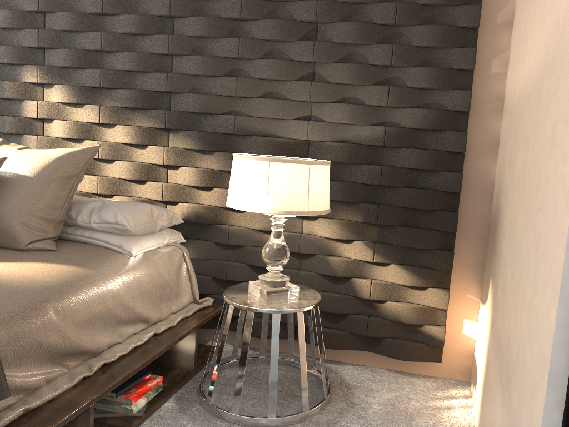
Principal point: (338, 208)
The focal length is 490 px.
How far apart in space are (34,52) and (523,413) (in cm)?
306

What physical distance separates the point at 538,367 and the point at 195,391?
1.65 meters

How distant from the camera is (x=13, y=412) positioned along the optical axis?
147 centimetres

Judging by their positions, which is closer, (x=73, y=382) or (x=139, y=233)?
(x=73, y=382)

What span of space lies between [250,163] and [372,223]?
0.79m

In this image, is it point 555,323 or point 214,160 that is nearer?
point 555,323

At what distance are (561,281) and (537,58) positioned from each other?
875mm

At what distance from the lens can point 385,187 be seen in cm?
252

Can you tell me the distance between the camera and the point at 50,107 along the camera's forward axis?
110 inches

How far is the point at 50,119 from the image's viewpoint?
2836 millimetres

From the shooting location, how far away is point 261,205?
197 cm

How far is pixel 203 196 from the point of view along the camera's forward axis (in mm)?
2704

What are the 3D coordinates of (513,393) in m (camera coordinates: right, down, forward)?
(0.51, 0.54, 1.43)

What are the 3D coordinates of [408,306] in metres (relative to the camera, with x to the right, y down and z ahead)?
(0.36, 0.50, 2.51)

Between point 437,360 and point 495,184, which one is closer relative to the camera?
point 495,184

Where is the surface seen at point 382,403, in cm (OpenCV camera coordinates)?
(21, 91, 228)

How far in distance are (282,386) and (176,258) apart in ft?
2.76

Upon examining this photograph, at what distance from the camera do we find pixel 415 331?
100 inches

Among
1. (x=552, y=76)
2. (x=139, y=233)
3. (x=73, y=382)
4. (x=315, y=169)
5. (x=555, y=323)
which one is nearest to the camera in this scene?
(x=555, y=323)

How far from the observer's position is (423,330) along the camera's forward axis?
2.54m

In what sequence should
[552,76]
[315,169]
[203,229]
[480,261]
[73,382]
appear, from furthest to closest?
1. [203,229]
2. [480,261]
3. [315,169]
4. [73,382]
5. [552,76]

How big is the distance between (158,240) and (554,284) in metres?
1.95

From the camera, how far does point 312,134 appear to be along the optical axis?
8.27ft
